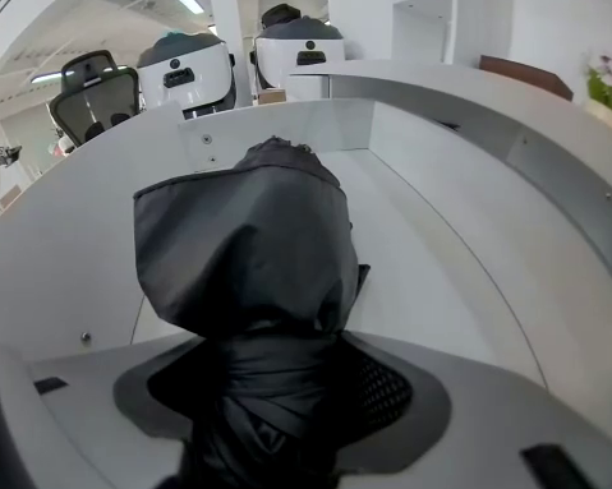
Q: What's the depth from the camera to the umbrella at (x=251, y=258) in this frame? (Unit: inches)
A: 3
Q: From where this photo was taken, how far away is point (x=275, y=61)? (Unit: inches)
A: 33
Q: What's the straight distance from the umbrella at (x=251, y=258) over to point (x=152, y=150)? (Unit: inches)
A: 7
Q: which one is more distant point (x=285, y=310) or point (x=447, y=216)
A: point (x=447, y=216)
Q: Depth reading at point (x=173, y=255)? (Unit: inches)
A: 3
